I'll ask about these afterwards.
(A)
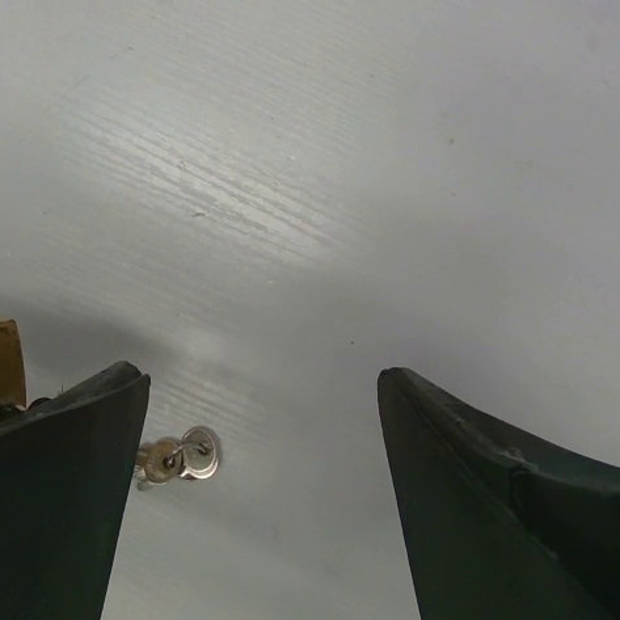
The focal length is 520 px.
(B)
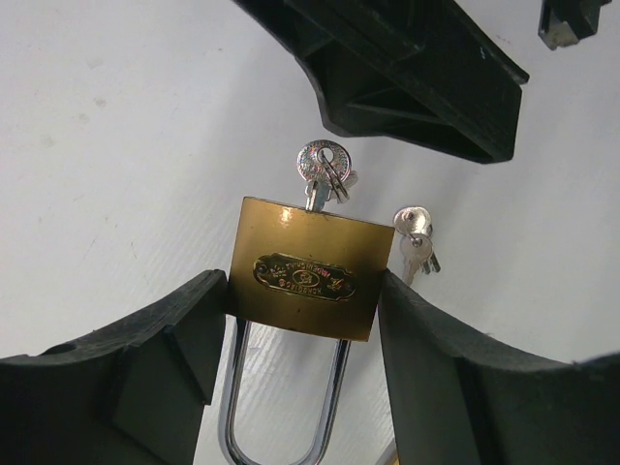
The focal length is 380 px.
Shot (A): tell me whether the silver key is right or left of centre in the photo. left
